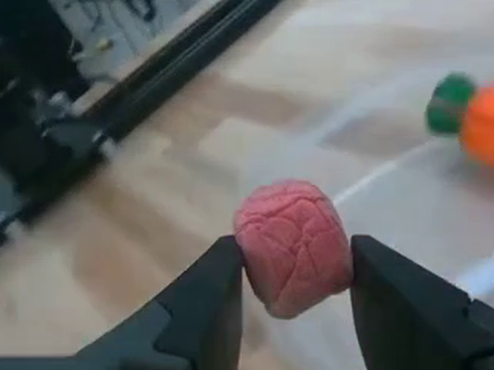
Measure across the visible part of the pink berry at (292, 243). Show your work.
Real size ~ 2.6 cm
Endpoints: (271, 186), (315, 305)
Size in the image = sqrt((315 - 271)**2 + (305 - 186)**2) = 127 px
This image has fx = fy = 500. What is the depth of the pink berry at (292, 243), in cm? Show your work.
Depth = focal length * real size / size in the image = 500 * 2.6 / 127 = 10.2 cm
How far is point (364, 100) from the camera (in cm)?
35.1
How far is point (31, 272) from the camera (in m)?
0.384
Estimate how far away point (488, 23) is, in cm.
34.9
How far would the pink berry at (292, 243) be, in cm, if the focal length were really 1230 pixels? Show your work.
Depth = focal length * real size / size in the image = 1230 * 2.6 / 127 = 25.2 cm
